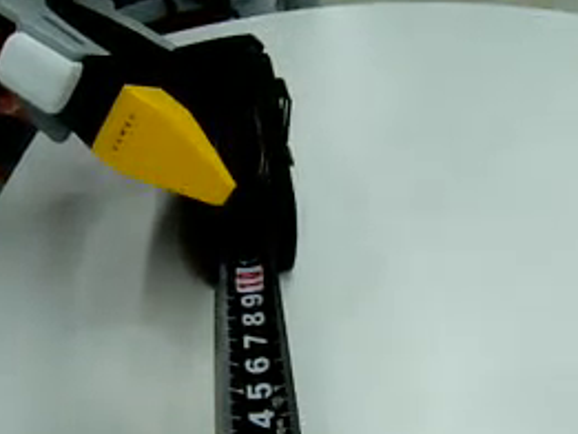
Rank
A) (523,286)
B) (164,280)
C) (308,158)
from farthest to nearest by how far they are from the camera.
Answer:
(308,158) > (164,280) > (523,286)

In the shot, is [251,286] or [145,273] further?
[145,273]

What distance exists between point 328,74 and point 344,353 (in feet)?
0.79

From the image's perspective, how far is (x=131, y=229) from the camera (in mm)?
234

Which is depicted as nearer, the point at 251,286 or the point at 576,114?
the point at 251,286

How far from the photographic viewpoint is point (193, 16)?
954mm

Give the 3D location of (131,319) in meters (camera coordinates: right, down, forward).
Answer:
(-0.067, 0.043, 0.188)

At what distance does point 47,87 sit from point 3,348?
4.80 inches

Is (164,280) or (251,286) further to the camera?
(164,280)

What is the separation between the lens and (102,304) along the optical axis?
19.6 centimetres

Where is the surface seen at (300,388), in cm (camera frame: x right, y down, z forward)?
(0.4, 6.0, 15.8)

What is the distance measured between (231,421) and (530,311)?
0.13 m

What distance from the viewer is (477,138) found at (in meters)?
0.27

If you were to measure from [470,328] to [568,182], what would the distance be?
0.405 feet

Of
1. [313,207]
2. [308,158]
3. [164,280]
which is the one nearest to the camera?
[164,280]

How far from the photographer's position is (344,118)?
0.955ft

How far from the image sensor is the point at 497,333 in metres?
0.17

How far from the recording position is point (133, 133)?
147 millimetres

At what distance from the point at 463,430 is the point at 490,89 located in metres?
0.26

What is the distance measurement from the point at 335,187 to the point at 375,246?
47 millimetres

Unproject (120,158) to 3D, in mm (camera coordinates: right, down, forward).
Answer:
(-56, -21, 150)

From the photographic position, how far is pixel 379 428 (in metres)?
0.14

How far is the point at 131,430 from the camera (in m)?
0.15
